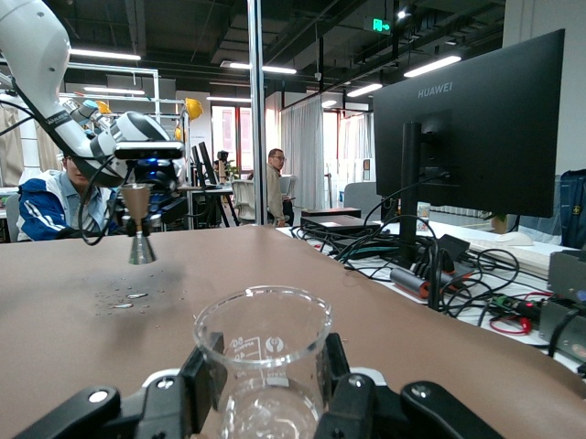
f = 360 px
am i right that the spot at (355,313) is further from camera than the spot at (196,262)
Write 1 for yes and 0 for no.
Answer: 0
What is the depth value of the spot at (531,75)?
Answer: about 24.4 inches
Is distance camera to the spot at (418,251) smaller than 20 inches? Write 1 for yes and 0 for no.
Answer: 0
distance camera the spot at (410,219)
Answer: about 32.2 inches
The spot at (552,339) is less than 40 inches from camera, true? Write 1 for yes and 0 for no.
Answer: 1
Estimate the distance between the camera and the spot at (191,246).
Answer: about 39.8 inches
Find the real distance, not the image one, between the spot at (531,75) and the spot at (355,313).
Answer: about 20.5 inches
